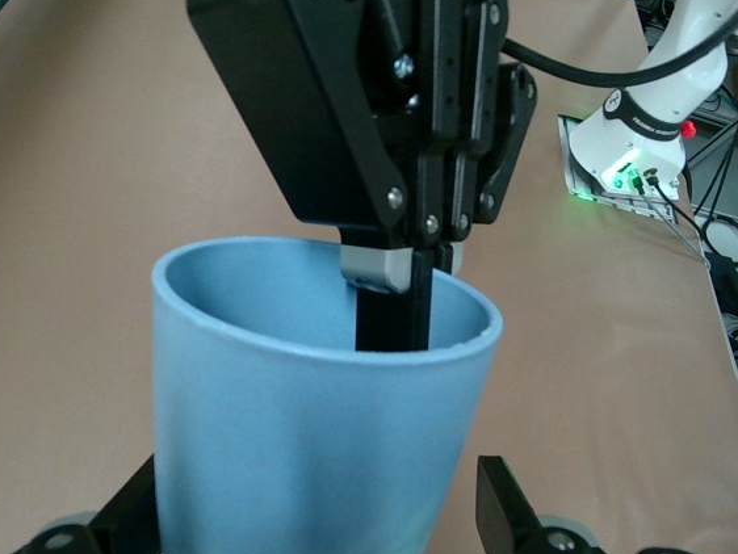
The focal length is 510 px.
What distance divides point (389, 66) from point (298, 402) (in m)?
0.095

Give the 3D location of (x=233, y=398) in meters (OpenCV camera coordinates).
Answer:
(-0.028, 0.025, 0.105)

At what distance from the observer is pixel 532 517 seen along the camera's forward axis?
117 mm

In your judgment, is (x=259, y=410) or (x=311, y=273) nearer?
(x=259, y=410)

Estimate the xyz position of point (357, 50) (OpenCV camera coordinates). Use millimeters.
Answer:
(-3, -63, 141)

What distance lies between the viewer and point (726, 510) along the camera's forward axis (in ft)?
2.171

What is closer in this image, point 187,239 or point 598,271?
point 187,239

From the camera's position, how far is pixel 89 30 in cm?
76.2

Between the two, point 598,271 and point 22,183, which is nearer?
point 22,183

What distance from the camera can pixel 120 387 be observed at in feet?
1.767

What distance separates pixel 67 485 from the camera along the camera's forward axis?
0.486 m

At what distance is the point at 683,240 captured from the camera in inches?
35.25

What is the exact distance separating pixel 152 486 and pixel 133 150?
65.5 centimetres

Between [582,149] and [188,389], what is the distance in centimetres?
94.3

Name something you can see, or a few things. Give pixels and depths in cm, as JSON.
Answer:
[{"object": "green light", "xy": [616, 168], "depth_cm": 89.0}]

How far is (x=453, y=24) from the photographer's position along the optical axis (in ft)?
0.485

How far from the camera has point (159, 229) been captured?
63.9 cm

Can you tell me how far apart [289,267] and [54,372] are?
489mm
